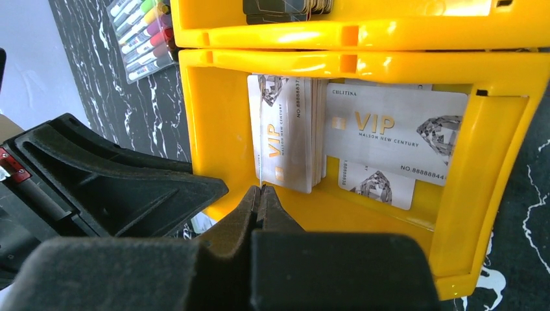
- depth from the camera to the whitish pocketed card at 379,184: 196 mm
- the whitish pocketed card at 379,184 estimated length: 53 mm
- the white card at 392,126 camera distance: 176 mm
